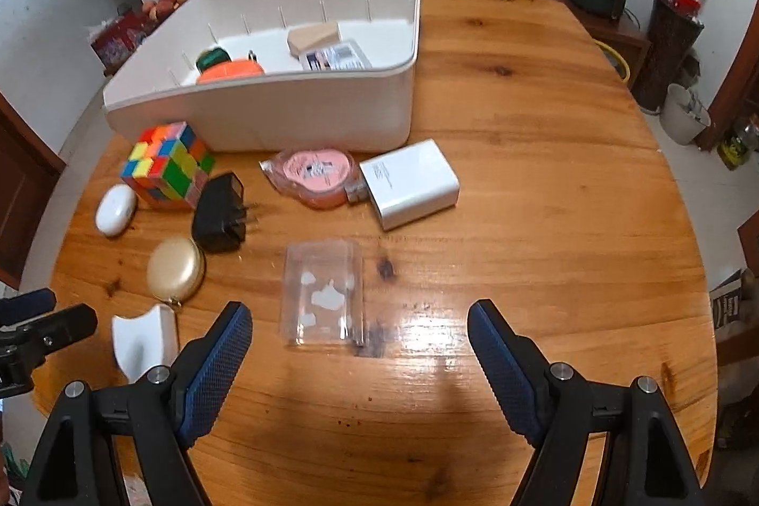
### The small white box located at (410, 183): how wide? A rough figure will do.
6cm.

